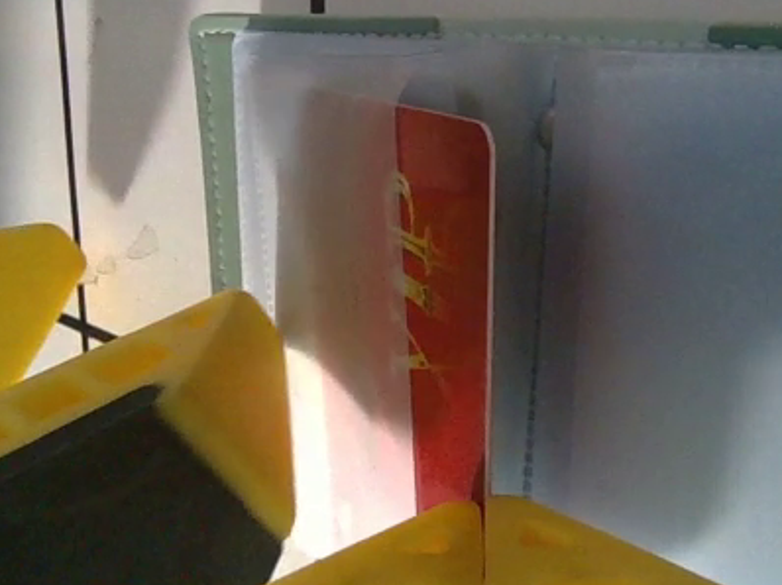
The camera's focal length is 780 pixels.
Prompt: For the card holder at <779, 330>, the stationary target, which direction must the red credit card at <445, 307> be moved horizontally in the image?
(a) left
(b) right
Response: b

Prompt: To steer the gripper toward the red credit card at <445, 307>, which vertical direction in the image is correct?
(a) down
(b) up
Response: b

